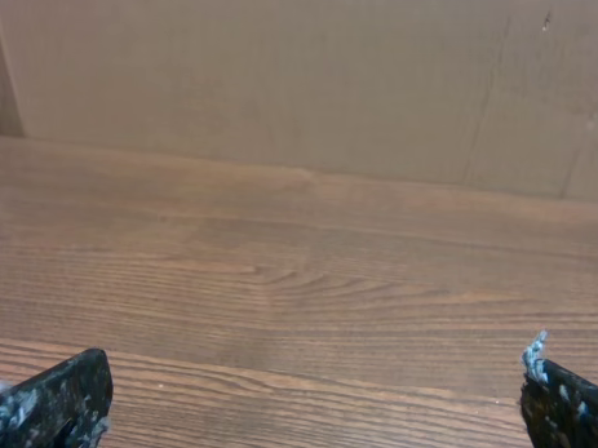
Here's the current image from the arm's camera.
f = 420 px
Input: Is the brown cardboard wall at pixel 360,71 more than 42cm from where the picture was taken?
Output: yes
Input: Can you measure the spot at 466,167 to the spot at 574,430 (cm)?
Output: about 57cm
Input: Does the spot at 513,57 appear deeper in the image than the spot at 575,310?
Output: yes
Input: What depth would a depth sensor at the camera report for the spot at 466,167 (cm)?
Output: about 59cm
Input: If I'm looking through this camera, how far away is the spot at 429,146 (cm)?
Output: about 59cm
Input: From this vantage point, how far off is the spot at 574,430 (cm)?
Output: about 7cm
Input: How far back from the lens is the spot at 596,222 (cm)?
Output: about 52cm
